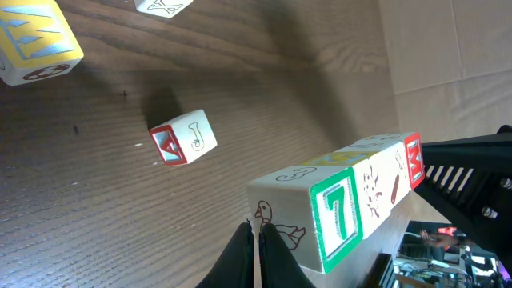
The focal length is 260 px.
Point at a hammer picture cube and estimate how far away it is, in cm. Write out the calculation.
Location: (184, 137)
Endpoints: (158, 150), (210, 127)
Apparent size = sqrt((210 - 158)^2 + (150 - 127)^2) = 57 px
Real size ≈ 4.1 cm
Depth = focal length * real size / apparent size = 260 * 4.1 / 57 = 18.7 cm
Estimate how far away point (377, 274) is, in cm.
50.8
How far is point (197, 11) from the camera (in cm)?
23.3
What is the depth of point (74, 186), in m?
0.149
